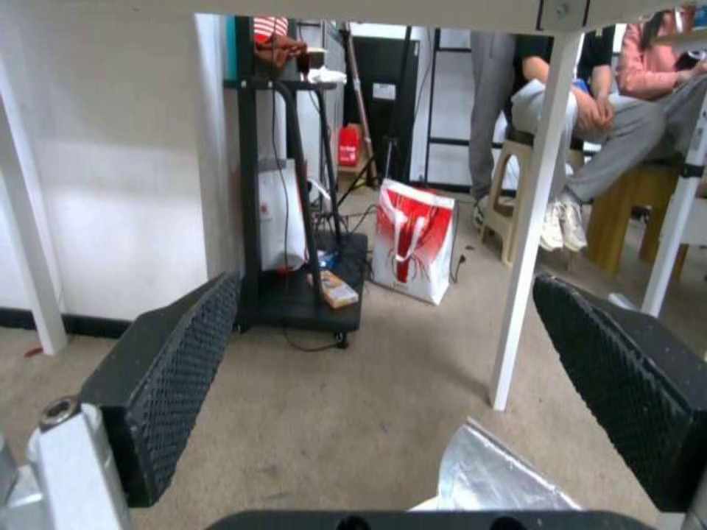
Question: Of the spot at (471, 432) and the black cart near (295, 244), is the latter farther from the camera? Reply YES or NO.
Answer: YES.

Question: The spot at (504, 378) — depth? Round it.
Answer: 0.89 metres.

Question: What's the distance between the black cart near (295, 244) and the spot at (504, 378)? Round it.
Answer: 0.70 metres.

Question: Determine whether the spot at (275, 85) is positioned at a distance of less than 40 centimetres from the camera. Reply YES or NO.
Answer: NO.

